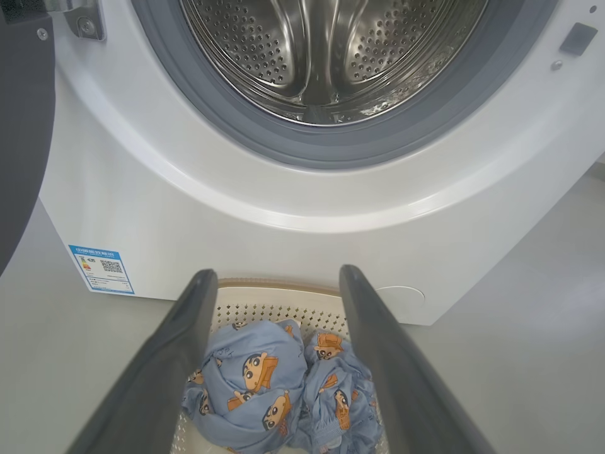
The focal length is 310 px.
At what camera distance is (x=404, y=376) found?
76mm

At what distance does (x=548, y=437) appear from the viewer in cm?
47.9

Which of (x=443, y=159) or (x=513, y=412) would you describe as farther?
(x=513, y=412)

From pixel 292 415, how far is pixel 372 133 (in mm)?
340

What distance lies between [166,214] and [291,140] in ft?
0.548

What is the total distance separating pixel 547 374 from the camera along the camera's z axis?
0.558m

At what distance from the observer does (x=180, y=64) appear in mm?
251

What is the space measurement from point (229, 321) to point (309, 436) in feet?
0.558

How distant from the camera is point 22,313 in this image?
434 millimetres

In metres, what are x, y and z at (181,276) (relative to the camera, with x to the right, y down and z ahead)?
(-0.170, 0.070, 0.435)

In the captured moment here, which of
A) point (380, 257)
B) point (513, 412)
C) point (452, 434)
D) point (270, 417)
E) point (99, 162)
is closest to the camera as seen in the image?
point (452, 434)

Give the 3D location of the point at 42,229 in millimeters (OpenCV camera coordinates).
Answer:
(-469, 6, 535)

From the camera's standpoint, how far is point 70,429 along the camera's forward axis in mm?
358

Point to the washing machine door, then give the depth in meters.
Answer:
(9,158), 0.189 meters

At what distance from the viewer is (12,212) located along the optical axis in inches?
8.05

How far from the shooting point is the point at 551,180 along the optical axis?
0.332 m

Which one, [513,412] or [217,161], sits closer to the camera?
[217,161]

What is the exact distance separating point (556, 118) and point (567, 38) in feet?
0.225
